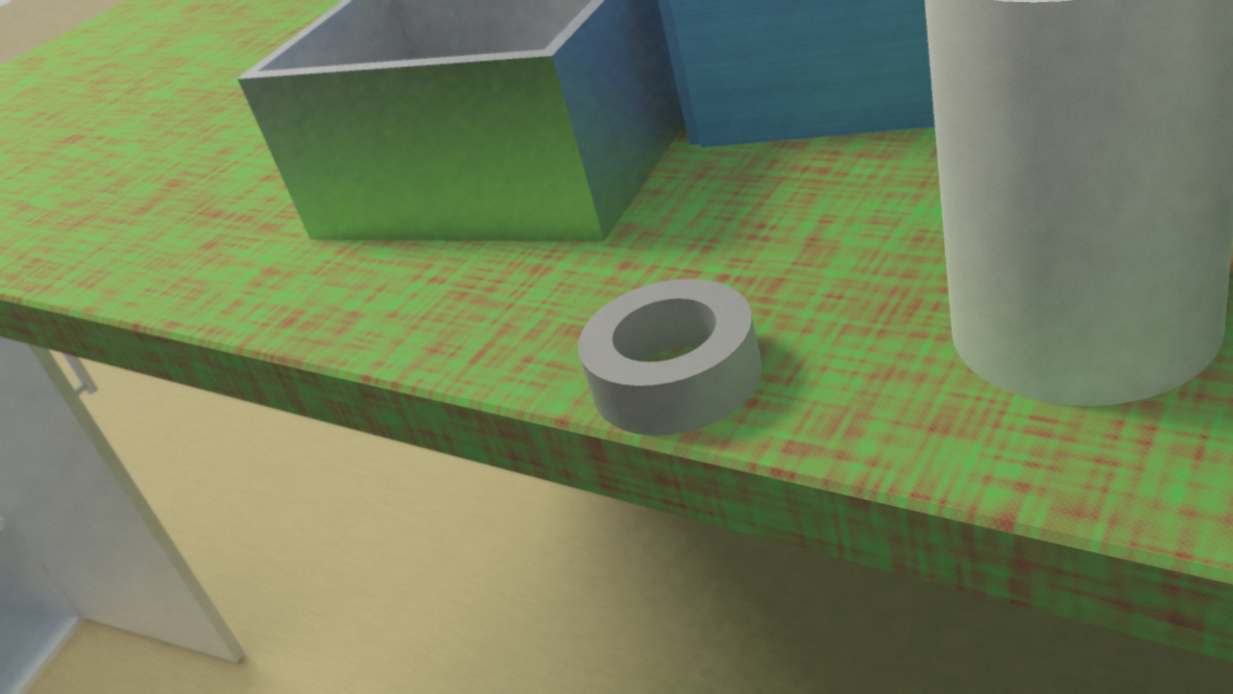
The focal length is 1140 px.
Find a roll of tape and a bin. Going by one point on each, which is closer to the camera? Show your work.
Roll of tape: pixel (680, 381), depth ≈ 32.2 cm
Bin: pixel (468, 118), depth ≈ 42.1 cm
Depths: 32.2 < 42.1
Answer: roll of tape
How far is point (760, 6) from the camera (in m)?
0.434
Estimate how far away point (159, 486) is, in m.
1.595
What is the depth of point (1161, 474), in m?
0.278
